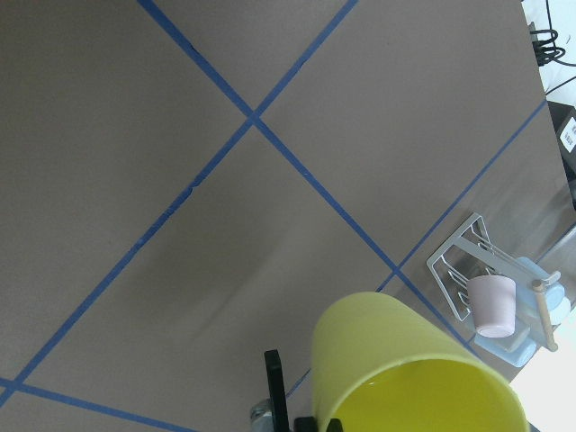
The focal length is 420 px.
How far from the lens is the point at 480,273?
0.865 meters

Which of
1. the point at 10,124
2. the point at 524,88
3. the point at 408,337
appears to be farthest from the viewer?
the point at 524,88

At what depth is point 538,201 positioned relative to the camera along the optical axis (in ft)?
2.837

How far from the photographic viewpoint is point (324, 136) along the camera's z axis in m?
0.527

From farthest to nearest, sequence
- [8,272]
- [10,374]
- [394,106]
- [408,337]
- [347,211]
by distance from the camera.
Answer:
1. [347,211]
2. [394,106]
3. [10,374]
4. [8,272]
5. [408,337]

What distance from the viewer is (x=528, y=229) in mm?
893

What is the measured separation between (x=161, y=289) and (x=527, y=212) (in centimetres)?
74.7

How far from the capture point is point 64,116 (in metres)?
0.375

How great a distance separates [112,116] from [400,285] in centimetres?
55.1

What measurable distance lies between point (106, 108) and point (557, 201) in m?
0.917

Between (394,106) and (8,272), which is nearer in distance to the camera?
(8,272)

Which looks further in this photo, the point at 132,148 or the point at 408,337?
the point at 132,148

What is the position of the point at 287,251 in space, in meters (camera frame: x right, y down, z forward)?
(-0.001, 0.046, 0.577)

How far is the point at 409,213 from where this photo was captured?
67.3cm

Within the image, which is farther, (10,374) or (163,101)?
(10,374)

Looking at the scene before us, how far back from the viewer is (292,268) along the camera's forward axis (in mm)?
595

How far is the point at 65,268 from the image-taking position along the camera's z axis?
43.2cm

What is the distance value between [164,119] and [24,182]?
0.139 metres

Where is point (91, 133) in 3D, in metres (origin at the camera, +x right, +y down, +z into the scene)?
(-0.184, -0.079, 0.391)

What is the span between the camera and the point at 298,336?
26.06 inches

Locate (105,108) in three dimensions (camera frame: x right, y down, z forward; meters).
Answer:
(-0.170, -0.102, 0.389)

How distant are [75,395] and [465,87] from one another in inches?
26.30

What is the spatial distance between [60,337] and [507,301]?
2.064 feet
